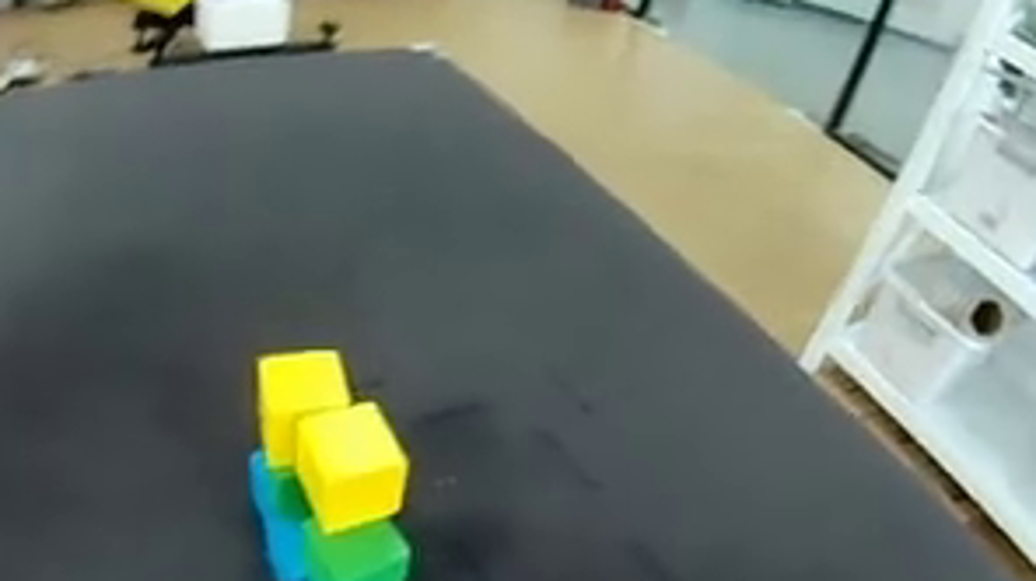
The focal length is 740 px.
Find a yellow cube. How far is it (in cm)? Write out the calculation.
Location: (348, 449)
Edge pixels: (336, 411), (368, 518)
Apparent span = √((368 − 336)² + (518 − 411)²) = 112 px
Physical span ≈ 3.9 cm
Distance from the camera = focal length × physical span / apparent span = 740 × 3.9 / 112 = 25.8 cm
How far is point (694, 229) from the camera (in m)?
2.226
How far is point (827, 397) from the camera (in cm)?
50.0
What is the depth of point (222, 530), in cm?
29.7
